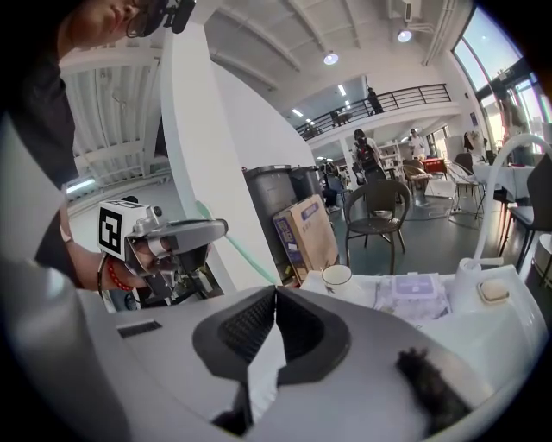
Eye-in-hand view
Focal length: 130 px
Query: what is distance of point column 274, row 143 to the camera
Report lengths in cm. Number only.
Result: 233.1
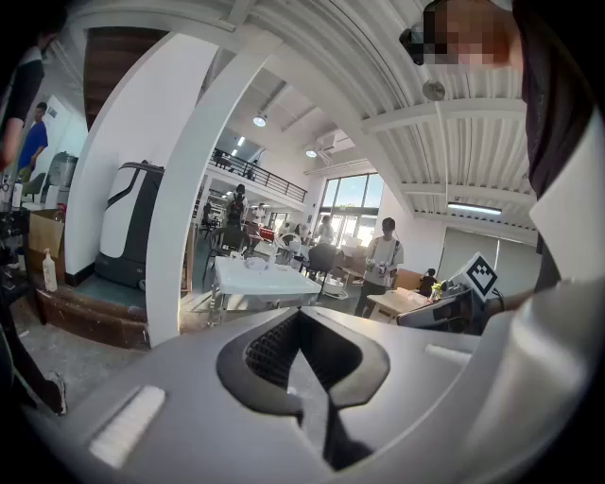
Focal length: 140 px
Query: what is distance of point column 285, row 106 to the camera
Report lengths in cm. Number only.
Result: 460.1
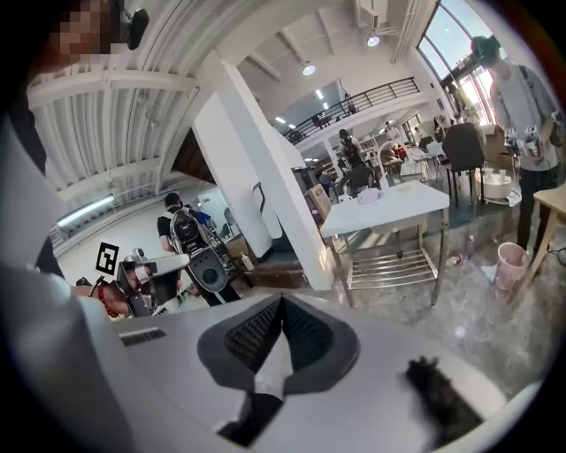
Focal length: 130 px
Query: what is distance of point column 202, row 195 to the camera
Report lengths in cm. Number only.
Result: 401.5
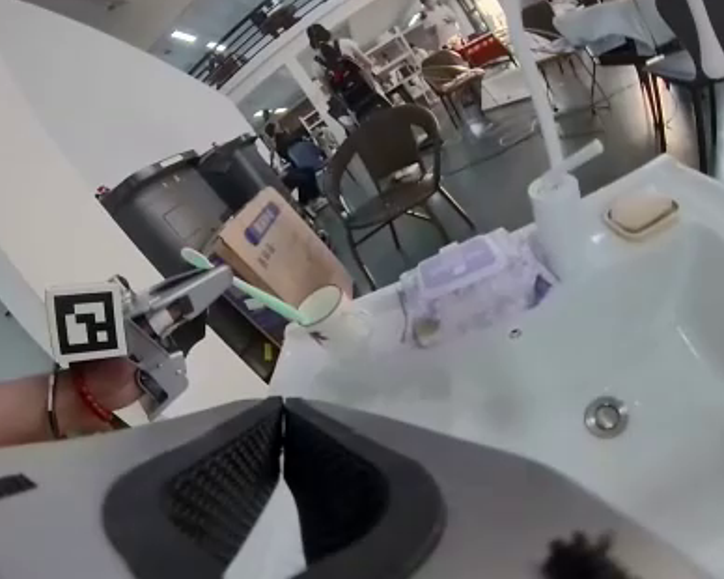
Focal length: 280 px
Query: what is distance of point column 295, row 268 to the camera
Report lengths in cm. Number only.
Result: 105.3
